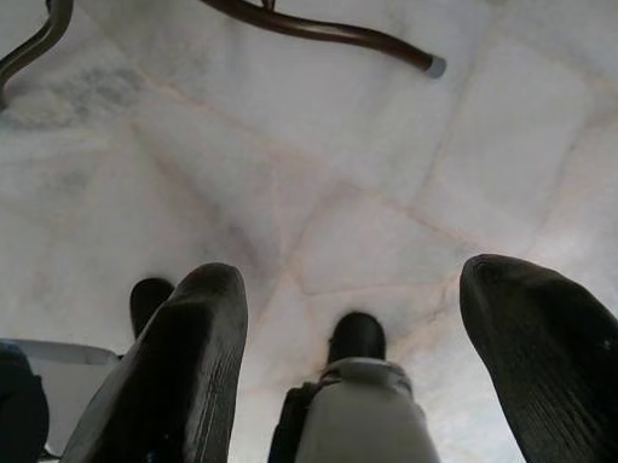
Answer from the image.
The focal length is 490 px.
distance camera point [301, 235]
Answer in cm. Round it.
~65 cm.
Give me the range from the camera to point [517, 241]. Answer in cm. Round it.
~62 cm.
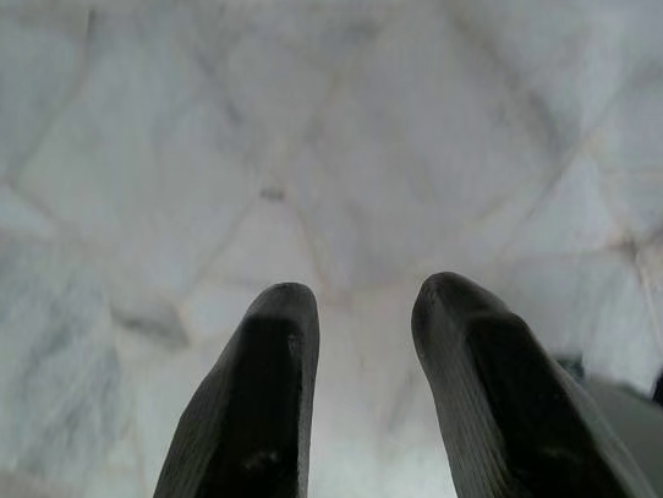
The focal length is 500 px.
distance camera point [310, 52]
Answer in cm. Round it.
~69 cm.
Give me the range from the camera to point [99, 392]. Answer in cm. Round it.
~69 cm.
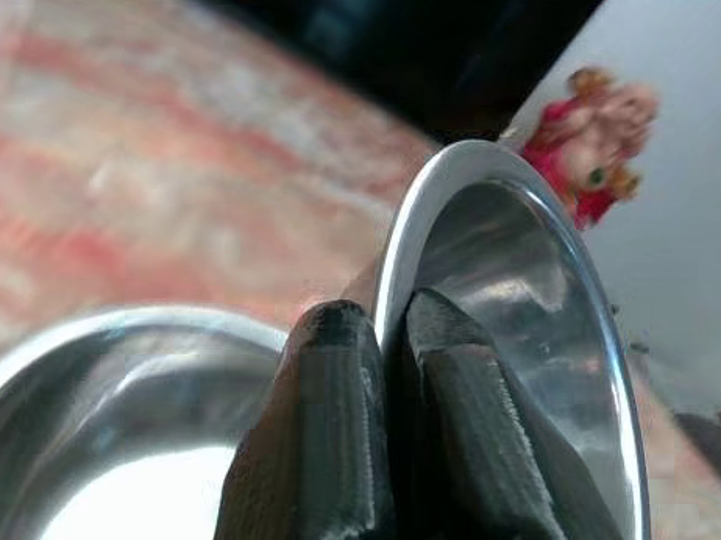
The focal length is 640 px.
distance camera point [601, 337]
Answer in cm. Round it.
~19 cm.
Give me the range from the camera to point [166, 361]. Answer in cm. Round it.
~20 cm.
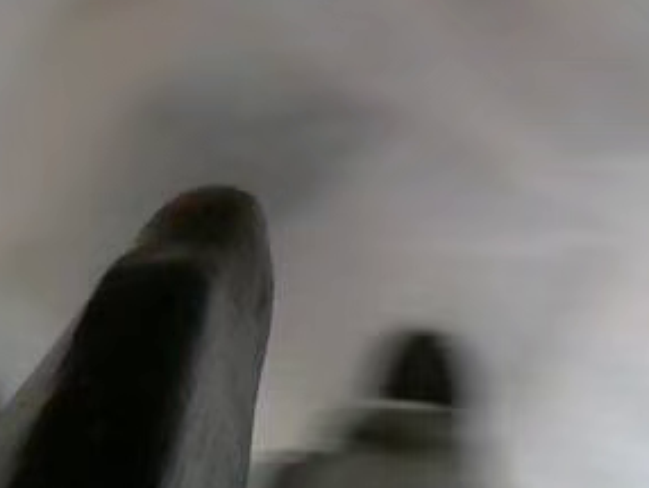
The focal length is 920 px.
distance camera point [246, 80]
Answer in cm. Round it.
~80 cm.
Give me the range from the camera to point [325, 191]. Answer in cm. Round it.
~78 cm.
